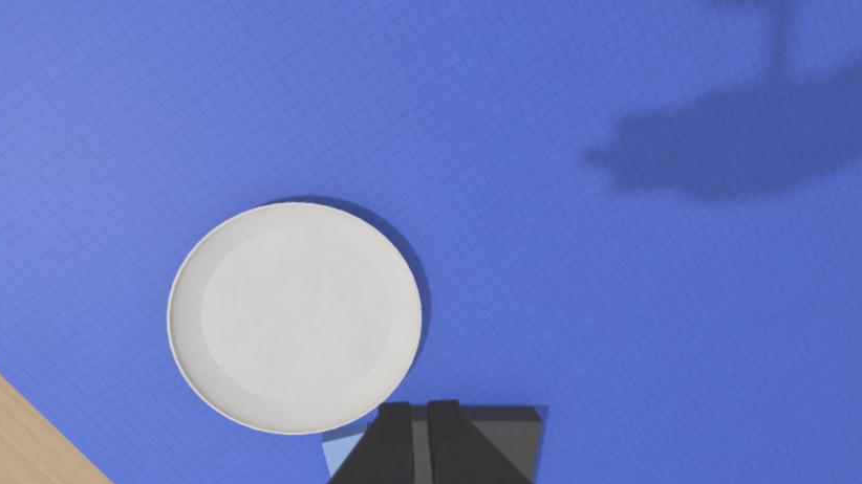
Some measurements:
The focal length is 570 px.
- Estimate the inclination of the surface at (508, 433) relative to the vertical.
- 90 deg
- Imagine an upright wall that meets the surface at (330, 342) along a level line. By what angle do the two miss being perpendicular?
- 0 deg
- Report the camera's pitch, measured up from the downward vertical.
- 18 deg
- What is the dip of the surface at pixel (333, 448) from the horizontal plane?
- 0 deg
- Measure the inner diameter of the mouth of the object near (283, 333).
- 0.19 m
